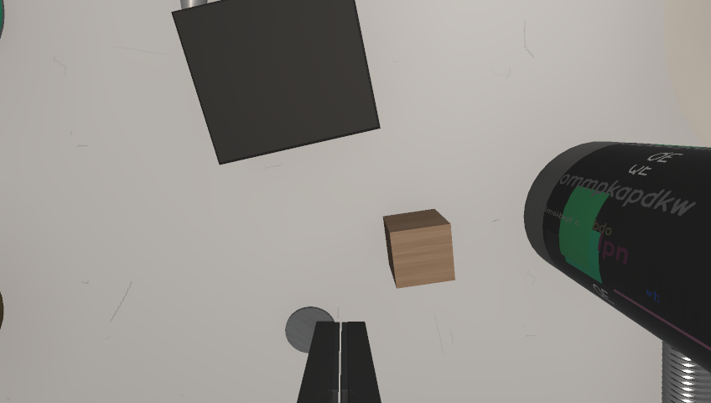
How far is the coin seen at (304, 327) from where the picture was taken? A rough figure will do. 16 cm
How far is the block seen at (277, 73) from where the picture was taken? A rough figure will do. 11 cm
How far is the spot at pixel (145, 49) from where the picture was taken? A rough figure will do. 13 cm
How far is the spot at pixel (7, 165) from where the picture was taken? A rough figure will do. 14 cm
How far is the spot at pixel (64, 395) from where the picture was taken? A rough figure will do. 17 cm
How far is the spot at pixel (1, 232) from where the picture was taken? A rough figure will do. 15 cm
